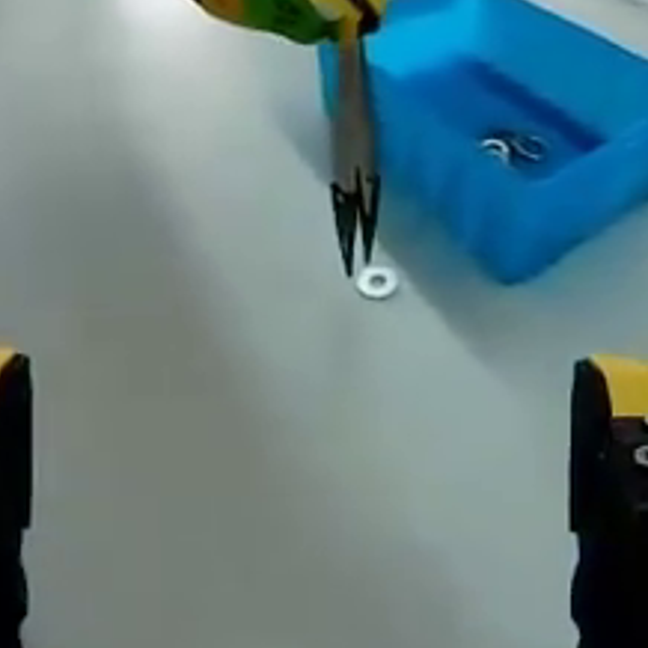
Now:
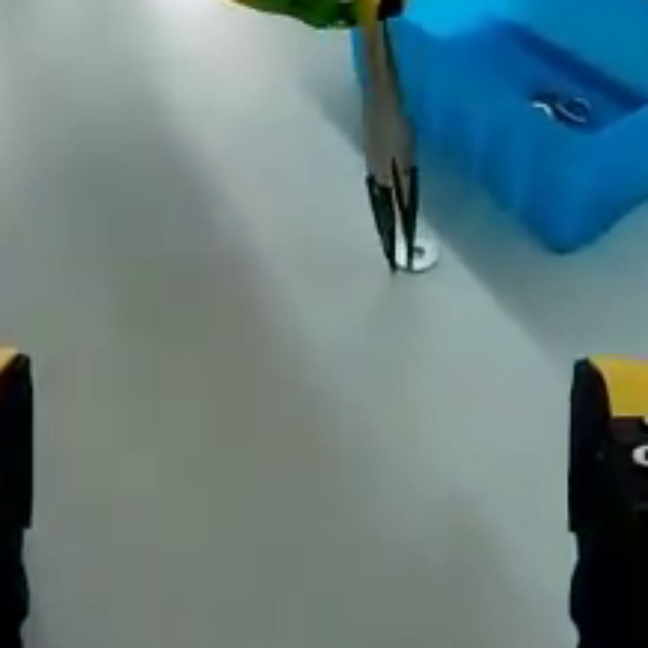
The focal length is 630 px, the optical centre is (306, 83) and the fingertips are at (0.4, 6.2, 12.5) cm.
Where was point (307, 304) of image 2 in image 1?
[269, 328]
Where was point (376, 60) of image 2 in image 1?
[350, 81]
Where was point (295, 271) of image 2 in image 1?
[258, 295]
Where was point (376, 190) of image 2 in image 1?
[343, 202]
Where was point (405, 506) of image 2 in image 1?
[364, 531]
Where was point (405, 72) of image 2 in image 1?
[377, 95]
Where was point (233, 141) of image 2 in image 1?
[199, 162]
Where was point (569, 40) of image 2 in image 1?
[530, 78]
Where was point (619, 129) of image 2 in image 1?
[571, 169]
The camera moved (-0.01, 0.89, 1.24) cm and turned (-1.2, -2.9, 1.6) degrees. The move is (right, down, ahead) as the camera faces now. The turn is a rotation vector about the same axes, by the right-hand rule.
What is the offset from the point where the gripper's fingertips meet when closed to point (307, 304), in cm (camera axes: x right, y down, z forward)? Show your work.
Match in image 1: (269, 328)
Lens distortion: too large to triangulate
Depth by eye ≈ 20.3 cm
Right of the camera ≈ 0.0 cm
Down from the camera ≈ 7.5 cm
From the fingertips = (right, down, depth) - fingertips = (0.0, 7.5, 20.3) - (0.4, 6.2, 12.5) = (-0.4, 1.3, 7.8) cm
If I closed now, would that point be between the fingertips? no
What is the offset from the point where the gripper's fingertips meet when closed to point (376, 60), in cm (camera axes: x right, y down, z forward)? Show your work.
Match in image 1: (350, 81)
Lens distortion: small
Corrected for the turn = (350, 81) rotated by (1.2, 2.9, -1.6) degrees = (382, 66)
Parallax in x = 382 - 376 = 6 px, too small to triangulate
Depth by eye ≈ 16.3 cm
Right of the camera = (x - centre x) * depth / focal length = (376 - 306) * 16.3 / 630 = 1.8 cm
Down from the camera = (y - centre y) * depth / focal length = (60 - 83) * 16.3 / 630 = -0.6 cm
From the fingertips = (right, down, depth) - fingertips = (1.8, -0.6, 16.3) - (0.4, 6.2, 12.5) = (1.4, -6.8, 3.8) cm
If I closed now, would that point be between the fingertips? no
